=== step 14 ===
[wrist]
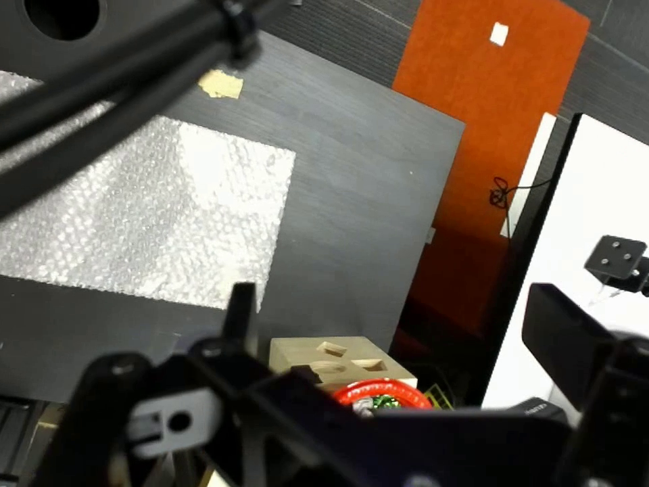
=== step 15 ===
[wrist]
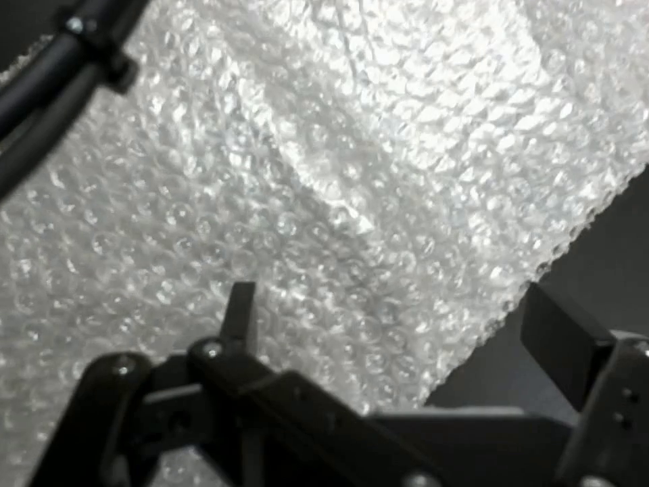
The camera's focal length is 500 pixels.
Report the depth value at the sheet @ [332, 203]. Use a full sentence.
In this image, the depth of the sheet @ [332, 203] is roughly 21.3 cm.

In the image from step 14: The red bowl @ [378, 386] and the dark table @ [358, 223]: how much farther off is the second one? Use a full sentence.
From the viewpoint, the dark table @ [358, 223] is farther than the red bowl @ [378, 386] by approximately 16.3 cm.

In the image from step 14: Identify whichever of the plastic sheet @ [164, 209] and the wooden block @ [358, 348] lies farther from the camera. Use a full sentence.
Of the plastic sheet @ [164, 209] and the wooden block @ [358, 348], the one sitting further away is the wooden block.

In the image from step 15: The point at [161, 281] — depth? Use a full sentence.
Seen from the camera, the point at [161, 281] lies at a depth of 19.5 cm.

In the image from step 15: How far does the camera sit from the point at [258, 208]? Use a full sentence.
The z-distance from the camera to the point at [258, 208] is 20.7 cm.

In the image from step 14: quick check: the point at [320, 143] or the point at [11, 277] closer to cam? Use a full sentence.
The nearer to the camera, of the point at [320, 143] and the point at [11, 277], is the point at [11, 277].

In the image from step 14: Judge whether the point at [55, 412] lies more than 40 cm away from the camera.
yes

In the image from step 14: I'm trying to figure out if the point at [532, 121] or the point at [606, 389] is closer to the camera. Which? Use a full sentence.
The nearer to the camera, of the point at [532, 121] and the point at [606, 389], is the point at [606, 389].

